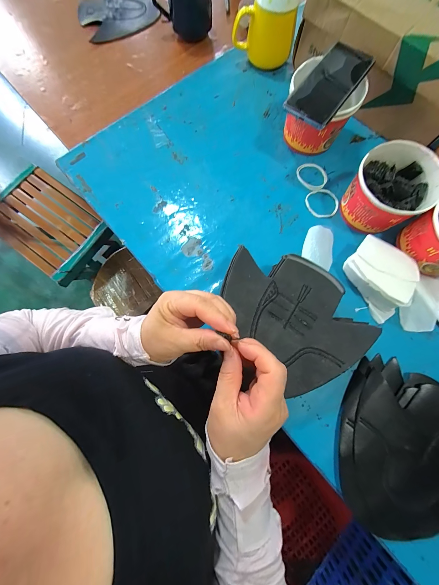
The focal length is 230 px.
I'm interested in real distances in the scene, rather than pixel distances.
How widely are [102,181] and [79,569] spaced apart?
1.573 ft

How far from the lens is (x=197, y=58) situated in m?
0.512

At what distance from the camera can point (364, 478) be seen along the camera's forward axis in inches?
11.46

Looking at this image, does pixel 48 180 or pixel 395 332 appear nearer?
pixel 395 332

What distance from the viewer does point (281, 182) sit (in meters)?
0.419

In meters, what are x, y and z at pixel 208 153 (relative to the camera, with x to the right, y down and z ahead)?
(-0.022, -0.268, 0.436)

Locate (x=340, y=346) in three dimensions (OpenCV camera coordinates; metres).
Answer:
(0.153, 0.068, 0.285)

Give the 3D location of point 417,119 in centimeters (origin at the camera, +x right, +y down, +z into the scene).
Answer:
(33.7, -29.5, 38.6)

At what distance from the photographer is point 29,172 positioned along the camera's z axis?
27.93 inches

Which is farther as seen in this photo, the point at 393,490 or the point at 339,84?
the point at 339,84

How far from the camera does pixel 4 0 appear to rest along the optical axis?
1.873ft

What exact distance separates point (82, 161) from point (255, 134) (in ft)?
1.103

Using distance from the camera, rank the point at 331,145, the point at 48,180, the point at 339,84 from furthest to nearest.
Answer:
the point at 48,180
the point at 331,145
the point at 339,84

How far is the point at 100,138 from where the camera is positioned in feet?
1.434

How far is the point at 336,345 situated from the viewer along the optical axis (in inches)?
11.25

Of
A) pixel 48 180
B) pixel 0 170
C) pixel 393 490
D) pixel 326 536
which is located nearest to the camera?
pixel 393 490

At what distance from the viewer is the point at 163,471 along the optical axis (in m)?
0.195

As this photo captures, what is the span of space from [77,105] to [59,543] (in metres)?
0.680

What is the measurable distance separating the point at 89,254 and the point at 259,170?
0.523 metres

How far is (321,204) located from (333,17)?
301 mm

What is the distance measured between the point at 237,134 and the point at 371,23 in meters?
0.239

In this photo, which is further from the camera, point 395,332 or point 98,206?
point 98,206

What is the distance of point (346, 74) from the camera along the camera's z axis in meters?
0.341
